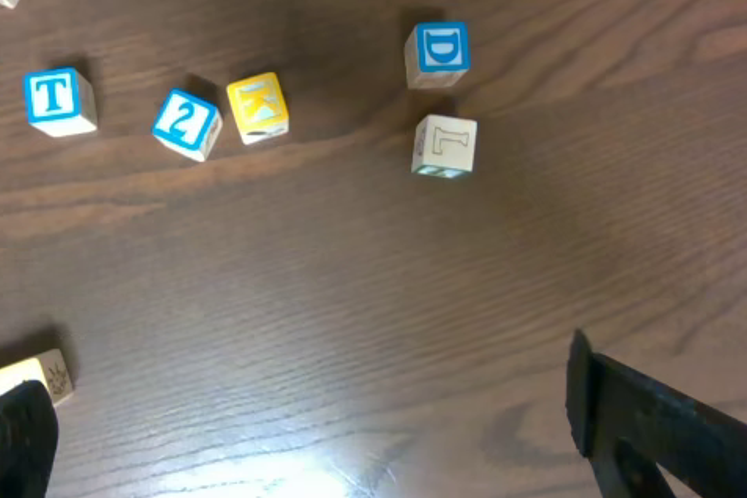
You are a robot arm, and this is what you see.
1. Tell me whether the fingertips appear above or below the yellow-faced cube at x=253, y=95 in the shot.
Below.
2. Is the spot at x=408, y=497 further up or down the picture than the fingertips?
Down.
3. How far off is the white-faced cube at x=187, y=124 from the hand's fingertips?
0.230 metres.
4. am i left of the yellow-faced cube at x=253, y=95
no
